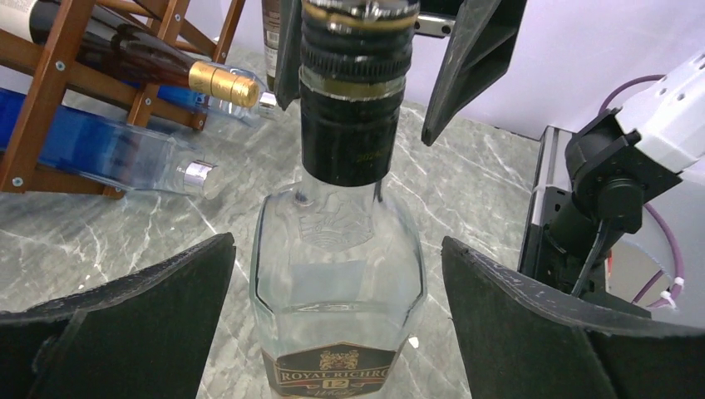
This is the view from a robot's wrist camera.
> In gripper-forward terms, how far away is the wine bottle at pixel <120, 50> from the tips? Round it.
25 cm
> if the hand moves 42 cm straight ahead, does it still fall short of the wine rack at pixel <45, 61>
no
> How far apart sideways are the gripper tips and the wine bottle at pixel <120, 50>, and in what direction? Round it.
left 22 cm
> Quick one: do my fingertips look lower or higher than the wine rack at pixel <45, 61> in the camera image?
lower
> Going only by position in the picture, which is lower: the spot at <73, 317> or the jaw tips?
the spot at <73, 317>
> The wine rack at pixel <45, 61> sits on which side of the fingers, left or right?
left
